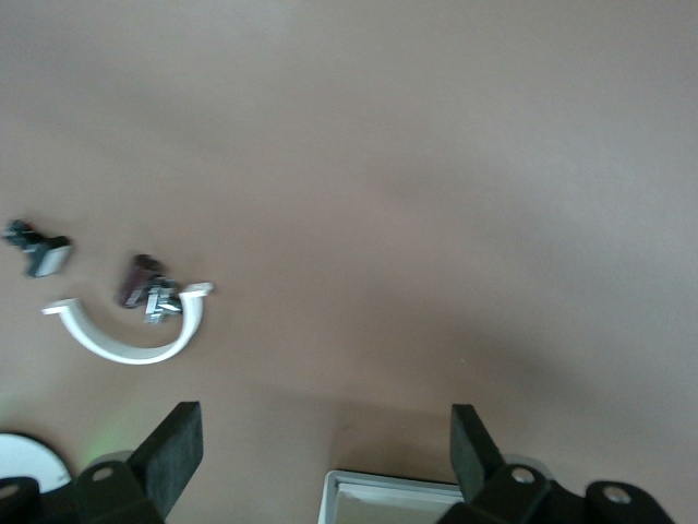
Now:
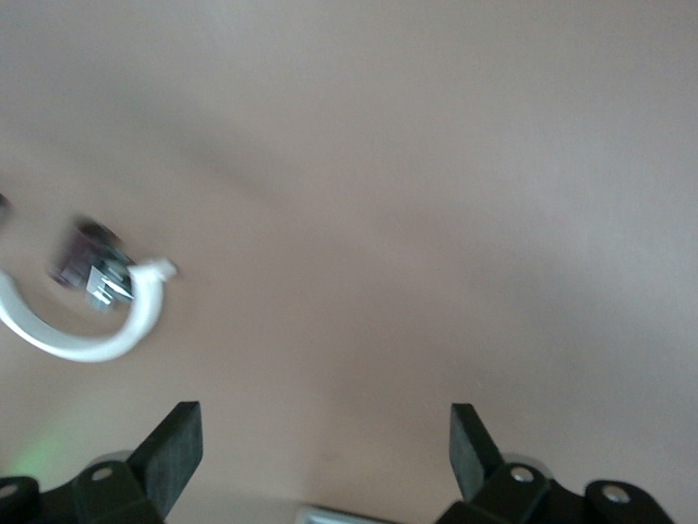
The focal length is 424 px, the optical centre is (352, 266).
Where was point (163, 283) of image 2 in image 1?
[202, 297]
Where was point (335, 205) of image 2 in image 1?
[336, 231]
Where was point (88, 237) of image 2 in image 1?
[142, 270]
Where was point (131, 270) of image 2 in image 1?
[180, 293]
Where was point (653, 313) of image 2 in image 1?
[593, 299]
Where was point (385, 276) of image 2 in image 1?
[380, 283]
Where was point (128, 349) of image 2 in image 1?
[175, 352]
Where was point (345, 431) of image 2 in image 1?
[355, 407]
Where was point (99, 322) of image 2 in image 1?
[153, 334]
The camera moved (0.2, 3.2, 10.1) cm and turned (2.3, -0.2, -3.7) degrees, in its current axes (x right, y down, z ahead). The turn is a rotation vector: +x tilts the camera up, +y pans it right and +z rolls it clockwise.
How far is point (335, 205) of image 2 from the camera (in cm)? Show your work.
Same point in image 1: (336, 231)
Lens distortion: small
Without the rotation = (336, 231) rotated by (-2.3, 0.2, 3.7) degrees = (339, 247)
Parallax in y = 247 - 205 = 42 px
Pixels from centre = 247 - 266 = -19 px
Depth = (focal length · move down - pixels from centre · move ahead) / parallax = (424 · 3.2 - (-19) · 10.1) / 42 = (1356.8 - (-191.9)) / 42 = 1548.7 / 42 = 36.9 cm
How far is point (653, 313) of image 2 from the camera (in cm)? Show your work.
Same point in image 1: (593, 299)
Lens distortion: small
Without the rotation = (593, 299) rotated by (-2.3, 0.2, 3.7) degrees = (593, 332)
Parallax in x = 593 - 653 = -60 px
Pixels from centre = 593 - 352 = 241 px
Depth = (focal length · move right - pixels from centre · move ahead) / parallax = (424 · 0.2 - 241 · 10.1) / (-60) = (84.8 - 2434.1) / (-60) = -2349.3 / (-60) = 39.2 cm
